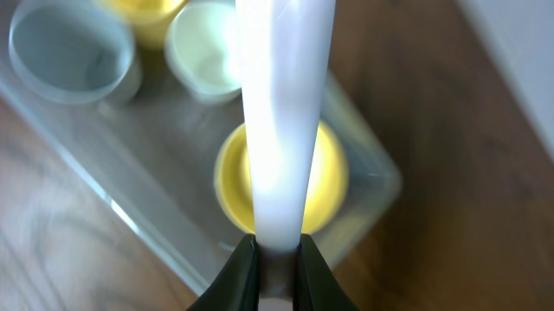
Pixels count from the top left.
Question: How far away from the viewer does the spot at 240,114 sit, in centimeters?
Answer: 31.4

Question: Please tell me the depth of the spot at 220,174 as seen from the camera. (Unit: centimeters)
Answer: 25.0

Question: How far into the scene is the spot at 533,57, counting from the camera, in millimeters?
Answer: 351

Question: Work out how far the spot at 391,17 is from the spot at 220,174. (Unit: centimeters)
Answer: 30.2

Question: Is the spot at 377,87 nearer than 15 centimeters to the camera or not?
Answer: No

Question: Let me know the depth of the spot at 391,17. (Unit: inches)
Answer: 14.3

